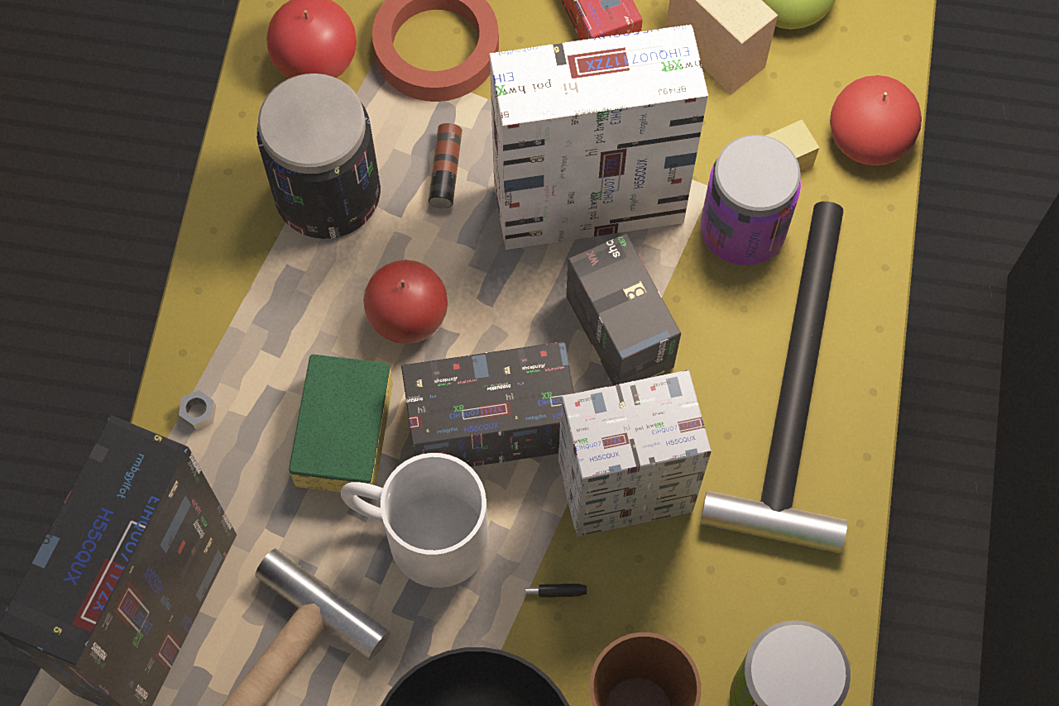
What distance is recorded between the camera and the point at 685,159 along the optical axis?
4.556 feet

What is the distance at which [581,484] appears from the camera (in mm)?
1273

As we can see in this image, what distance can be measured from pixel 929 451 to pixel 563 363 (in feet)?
3.535

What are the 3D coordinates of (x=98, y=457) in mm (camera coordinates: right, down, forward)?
(-287, 70, 1192)

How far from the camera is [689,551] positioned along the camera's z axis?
139.4 cm

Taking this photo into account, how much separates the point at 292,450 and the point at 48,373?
1077mm

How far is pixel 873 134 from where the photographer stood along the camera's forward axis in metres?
1.462

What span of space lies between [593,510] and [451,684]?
16.8 cm

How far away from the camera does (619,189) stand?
1418 millimetres

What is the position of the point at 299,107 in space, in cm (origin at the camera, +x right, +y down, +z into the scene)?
(-17.8, -19.0, 139.0)

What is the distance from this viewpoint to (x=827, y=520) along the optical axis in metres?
1.378

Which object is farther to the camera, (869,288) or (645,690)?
(869,288)

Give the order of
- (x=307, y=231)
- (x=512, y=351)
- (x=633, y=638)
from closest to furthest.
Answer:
1. (x=633, y=638)
2. (x=512, y=351)
3. (x=307, y=231)

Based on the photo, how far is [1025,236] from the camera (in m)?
2.436

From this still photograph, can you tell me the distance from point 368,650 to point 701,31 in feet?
1.919

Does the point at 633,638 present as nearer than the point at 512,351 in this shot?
Yes

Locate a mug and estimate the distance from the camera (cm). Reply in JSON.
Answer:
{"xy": [429, 517], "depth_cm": 139.9}

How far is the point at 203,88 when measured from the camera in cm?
251.8
